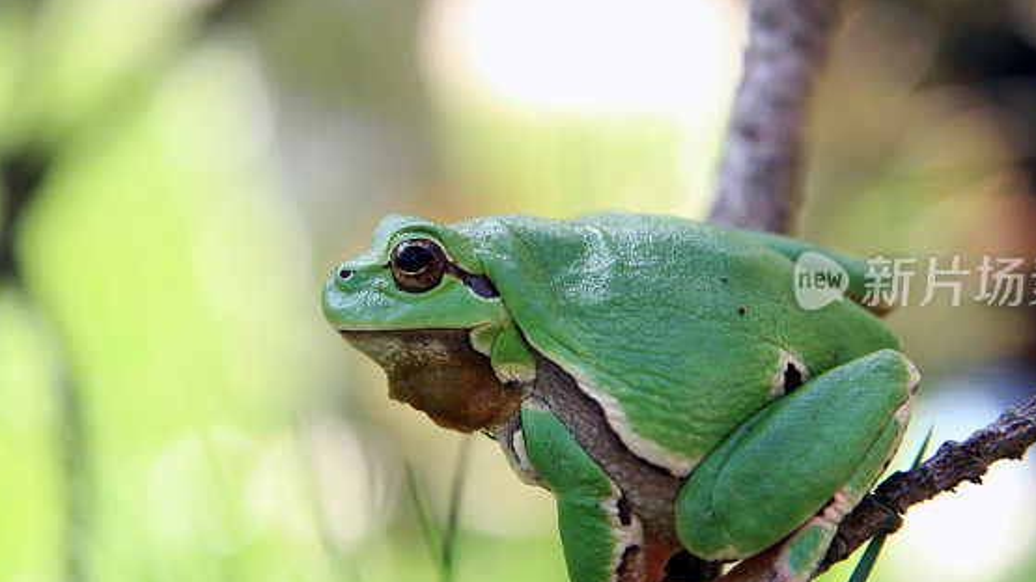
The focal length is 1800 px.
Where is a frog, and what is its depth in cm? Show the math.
Location: (646, 401)
Endpoints: (372, 245), (848, 513)
Size in pixels = sqrt((848 - 372)^2 + (513 - 245)^2) = 546 px
Physical size: about 3.9 cm
Distance = focal length * physical size / size in pixels = 1800 * 3.9 / 546 = 12.9 cm
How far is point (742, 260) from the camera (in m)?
0.129
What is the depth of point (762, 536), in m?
0.122
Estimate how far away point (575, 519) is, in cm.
12.7
